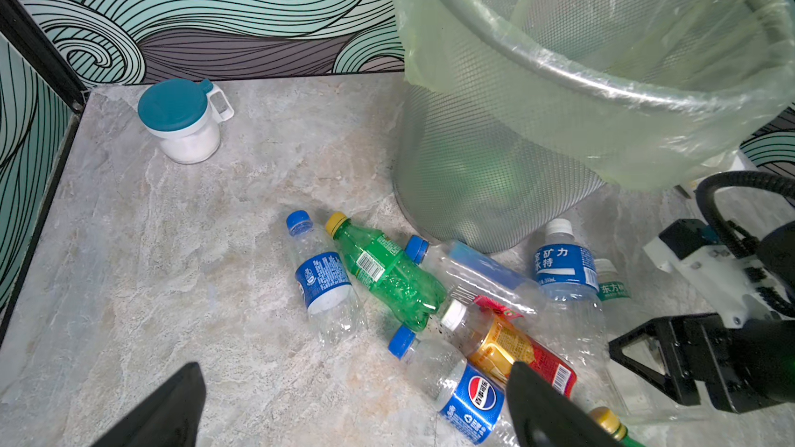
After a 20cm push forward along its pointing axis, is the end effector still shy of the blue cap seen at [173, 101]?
Yes.
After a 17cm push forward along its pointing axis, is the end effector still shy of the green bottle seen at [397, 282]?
Yes.
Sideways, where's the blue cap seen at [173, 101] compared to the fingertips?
Left 23.4cm.
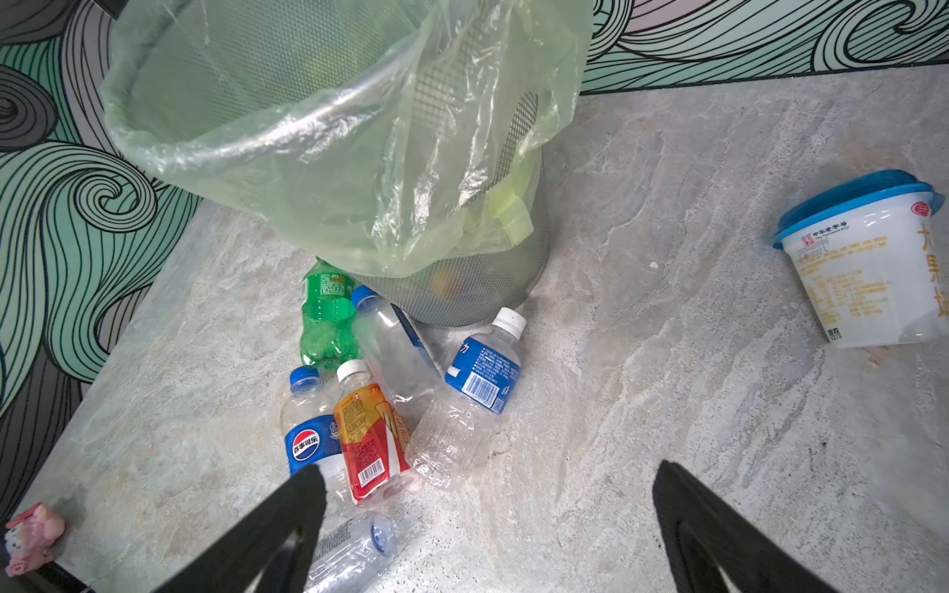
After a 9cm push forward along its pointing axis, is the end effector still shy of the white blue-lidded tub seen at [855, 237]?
Yes.
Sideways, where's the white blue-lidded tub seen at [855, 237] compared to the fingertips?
Right 28.1cm.
